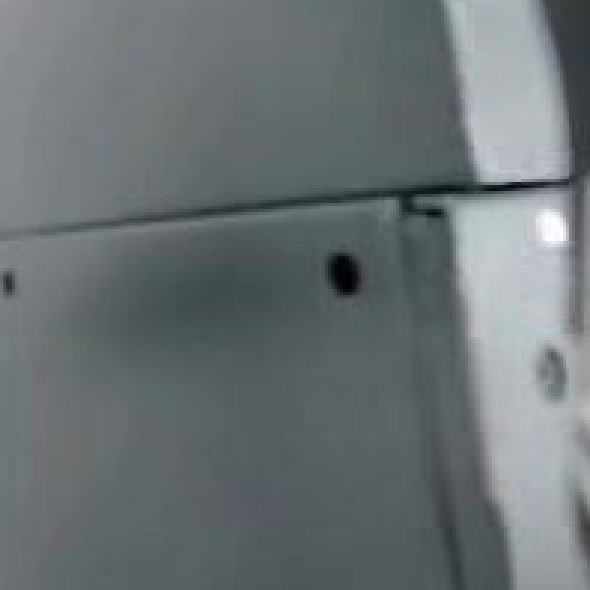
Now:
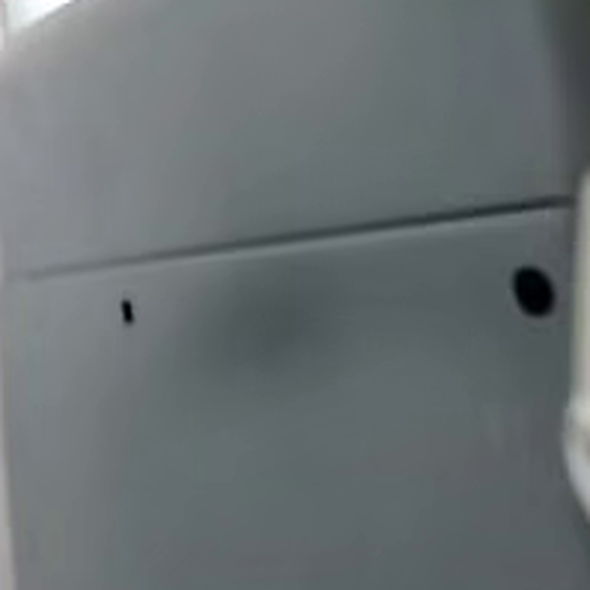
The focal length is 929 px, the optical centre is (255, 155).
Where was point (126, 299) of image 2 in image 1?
[8, 272]
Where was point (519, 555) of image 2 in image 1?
[326, 518]
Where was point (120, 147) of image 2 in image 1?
[12, 126]
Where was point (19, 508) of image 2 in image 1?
out of view
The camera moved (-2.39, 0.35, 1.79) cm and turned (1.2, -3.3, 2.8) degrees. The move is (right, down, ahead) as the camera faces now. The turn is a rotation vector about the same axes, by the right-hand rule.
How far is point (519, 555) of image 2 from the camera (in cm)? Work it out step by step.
Same point in image 1: (326, 518)
Lens distortion: small
Corrected for the turn = (326, 518) rotated by (-1.2, 3.3, -2.8) degrees = (399, 538)
Disparity in x = 399 - 519 = -120 px
Pixels from centre = 399 - 255 = 144 px
Depth = (focal length * move right - pixels from centre * move ahead) / disparity = (929 * (-2.39) - 144 * 1.79) / (-120) = (-2220.31 - 257.76) / (-120) = -2478.07 / (-120) = 20.7 cm
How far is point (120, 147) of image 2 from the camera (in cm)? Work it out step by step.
Same point in image 1: (12, 126)
Lens distortion: small
Corrected for the turn = (12, 126) rotated by (-1.2, 3.3, -2.8) degrees = (68, 156)
Disparity in x = 68 - 120 = -52 px
Pixels from centre = 68 - 255 = -187 px
Depth = (focal length * move right - pixels from centre * move ahead) / disparity = (929 * (-2.39) - (-187) * 1.79) / (-52) = (-2220.31 - (-334.73)) / (-52) = -1885.58 / (-52) = 36.3 cm
